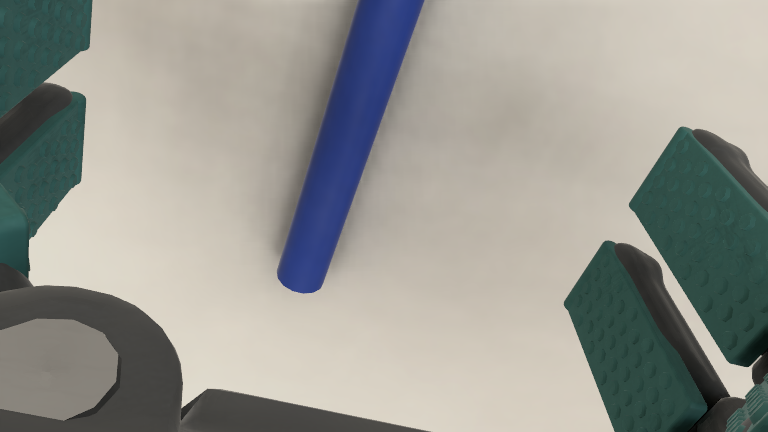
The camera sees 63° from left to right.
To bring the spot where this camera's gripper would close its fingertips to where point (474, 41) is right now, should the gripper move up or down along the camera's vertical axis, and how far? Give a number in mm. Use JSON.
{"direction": "up", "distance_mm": 35}

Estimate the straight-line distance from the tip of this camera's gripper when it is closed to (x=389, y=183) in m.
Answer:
0.069

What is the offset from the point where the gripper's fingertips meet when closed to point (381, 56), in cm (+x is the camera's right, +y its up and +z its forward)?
(0.2, 2.7, 2.9)

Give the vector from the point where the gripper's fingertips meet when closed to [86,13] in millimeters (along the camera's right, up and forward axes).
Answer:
(-50, 22, -19)

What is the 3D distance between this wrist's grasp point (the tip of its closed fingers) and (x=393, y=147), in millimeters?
62

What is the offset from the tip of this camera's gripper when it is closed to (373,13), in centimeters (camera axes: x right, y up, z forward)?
(0.0, 3.6, 2.4)

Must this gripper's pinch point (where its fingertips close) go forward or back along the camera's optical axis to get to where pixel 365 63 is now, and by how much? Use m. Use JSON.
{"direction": "forward", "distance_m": 0.030}

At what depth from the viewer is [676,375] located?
0.359 feet

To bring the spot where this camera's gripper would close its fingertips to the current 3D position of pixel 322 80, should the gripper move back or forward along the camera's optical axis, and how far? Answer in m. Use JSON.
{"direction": "forward", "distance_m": 0.049}

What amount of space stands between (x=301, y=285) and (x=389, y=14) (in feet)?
0.297

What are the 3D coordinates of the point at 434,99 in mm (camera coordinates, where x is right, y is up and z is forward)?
(15, 34, 181)

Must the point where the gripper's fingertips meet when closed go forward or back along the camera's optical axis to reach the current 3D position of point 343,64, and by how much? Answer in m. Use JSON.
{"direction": "forward", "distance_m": 0.034}

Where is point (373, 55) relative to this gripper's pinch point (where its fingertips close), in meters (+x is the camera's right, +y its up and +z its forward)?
(0.000, 0.027, 0.029)

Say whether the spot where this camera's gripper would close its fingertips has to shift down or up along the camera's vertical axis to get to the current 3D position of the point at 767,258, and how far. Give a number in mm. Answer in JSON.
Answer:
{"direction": "down", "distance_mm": 20}

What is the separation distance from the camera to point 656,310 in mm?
123

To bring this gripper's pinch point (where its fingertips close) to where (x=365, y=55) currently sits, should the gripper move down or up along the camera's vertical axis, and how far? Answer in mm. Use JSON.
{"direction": "up", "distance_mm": 27}

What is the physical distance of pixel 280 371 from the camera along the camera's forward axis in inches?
9.70

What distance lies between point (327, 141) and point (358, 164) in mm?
11

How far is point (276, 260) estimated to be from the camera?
215 millimetres
